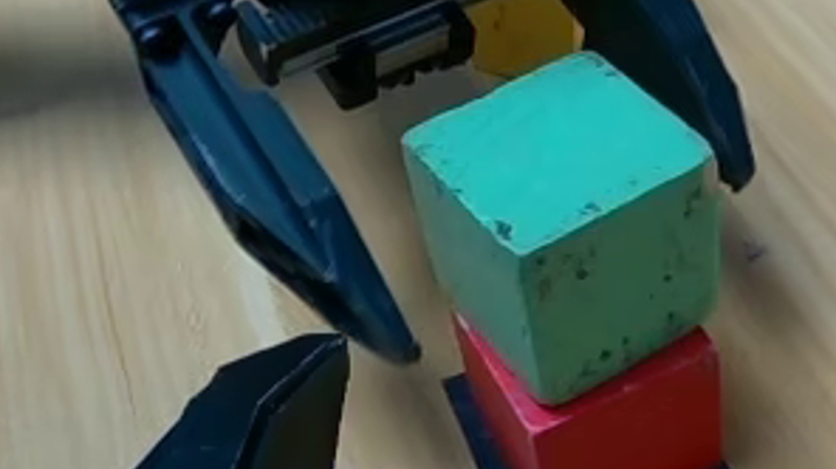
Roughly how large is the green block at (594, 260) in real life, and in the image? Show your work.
Actual size ≈ 5.6 cm
Edges: (511, 80), (641, 360)
Size in pixels = √((641 − 511)² + (360 − 80)²) = 309 px
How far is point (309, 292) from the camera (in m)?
0.206
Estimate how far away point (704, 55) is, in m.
0.229
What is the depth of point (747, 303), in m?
0.267
